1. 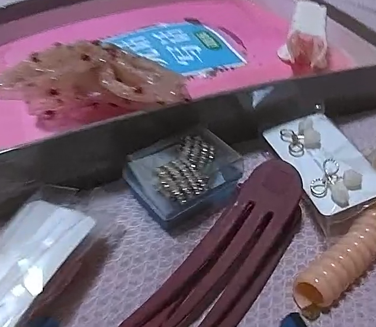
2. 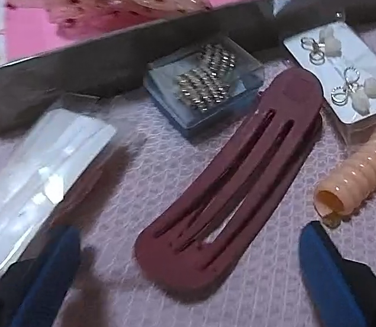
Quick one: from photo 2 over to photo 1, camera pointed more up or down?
up
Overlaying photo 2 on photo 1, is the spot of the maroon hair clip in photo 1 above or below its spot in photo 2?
below
